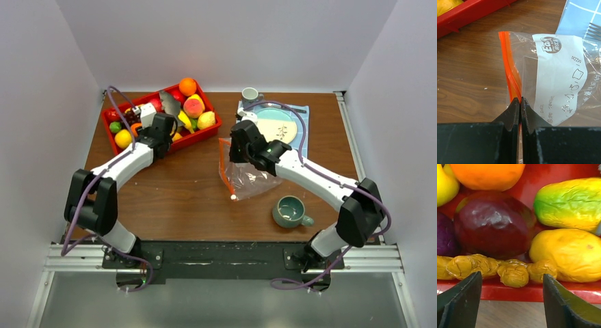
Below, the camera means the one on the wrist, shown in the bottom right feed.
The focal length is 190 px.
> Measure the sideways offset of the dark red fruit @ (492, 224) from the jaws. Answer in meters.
Left by 0.018 metres
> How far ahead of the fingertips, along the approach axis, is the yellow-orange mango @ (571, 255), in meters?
0.037 metres
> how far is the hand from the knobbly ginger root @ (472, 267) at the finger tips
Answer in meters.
0.040 metres
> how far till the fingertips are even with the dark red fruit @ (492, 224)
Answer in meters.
0.049 metres
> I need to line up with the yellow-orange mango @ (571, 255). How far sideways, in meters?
Right by 0.056 metres
